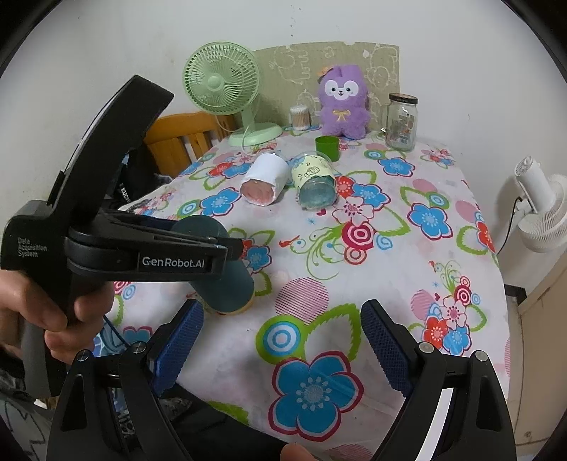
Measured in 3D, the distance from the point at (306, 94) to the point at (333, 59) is 15.0 centimetres.
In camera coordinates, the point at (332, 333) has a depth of 20.5 centimetres.
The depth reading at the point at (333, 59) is 44.9 centimetres.
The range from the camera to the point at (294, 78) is 53.6 centimetres.
